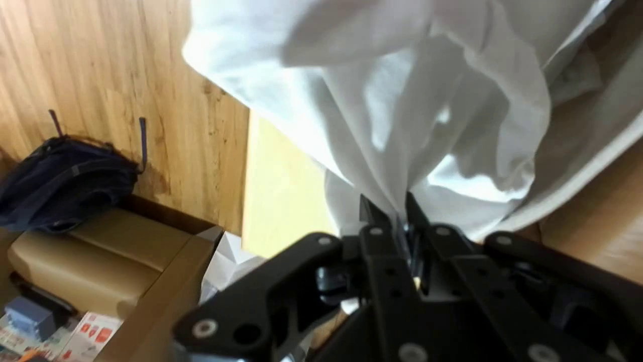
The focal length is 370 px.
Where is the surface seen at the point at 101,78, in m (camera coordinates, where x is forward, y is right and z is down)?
(1.356, -0.816, -0.380)

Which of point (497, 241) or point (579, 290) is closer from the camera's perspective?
point (579, 290)

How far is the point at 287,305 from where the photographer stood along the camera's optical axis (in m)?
0.102

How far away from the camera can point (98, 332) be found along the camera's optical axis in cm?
130.1

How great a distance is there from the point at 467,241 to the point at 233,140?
4.243ft

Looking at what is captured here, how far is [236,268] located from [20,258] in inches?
29.68

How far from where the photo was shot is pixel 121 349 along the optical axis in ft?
3.809

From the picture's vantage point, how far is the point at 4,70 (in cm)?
146.1

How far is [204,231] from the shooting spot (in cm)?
168.4

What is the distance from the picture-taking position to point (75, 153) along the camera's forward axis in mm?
1522

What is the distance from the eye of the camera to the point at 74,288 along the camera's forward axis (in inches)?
52.27

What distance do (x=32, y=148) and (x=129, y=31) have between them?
925 mm

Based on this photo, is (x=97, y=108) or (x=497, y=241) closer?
(x=497, y=241)

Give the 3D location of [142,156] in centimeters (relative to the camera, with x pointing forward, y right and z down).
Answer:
(153.9, -75.7, -10.9)

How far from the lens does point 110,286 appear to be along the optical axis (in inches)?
50.90

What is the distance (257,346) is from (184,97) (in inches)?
52.95

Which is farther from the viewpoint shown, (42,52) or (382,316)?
(42,52)

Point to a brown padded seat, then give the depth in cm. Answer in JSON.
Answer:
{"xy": [91, 266], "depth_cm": 133.1}
